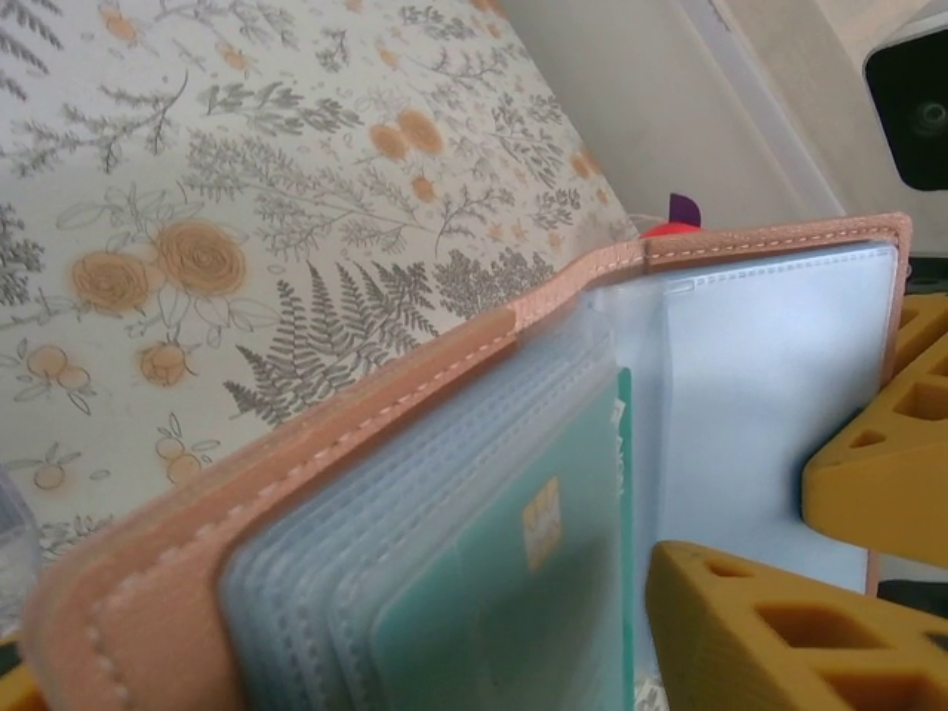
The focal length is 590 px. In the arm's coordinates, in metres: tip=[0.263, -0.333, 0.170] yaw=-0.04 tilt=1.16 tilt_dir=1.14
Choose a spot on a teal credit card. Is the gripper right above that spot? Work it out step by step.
Teal credit card: pixel (489, 593)
Going straight down, the gripper lands at: (479, 572)
Error right in the image ≈ -0.016 m
Error up in the image ≈ -0.009 m
Image right, in the arm's axes = (cos(yaw), sin(yaw)) = (cos(-0.04), sin(-0.04)) = (0.999, -0.040)
Image up, in the arm's axes = (-sin(yaw), cos(yaw)) = (0.040, 0.999)
Move = error right × image right + error up × image up = -0.016 × (0.999, -0.040) + (-0.009) × (0.040, 0.999) = (-0.016, -0.008) m
Target = tip + move = (0.263, -0.333) + (-0.016, -0.008) = (0.247, -0.341) m
Length of the move = √((-0.016)² + (-0.008)²) = 0.018 m
Lined up (within 0.02 m)? 0.018 < 0.02, so yes
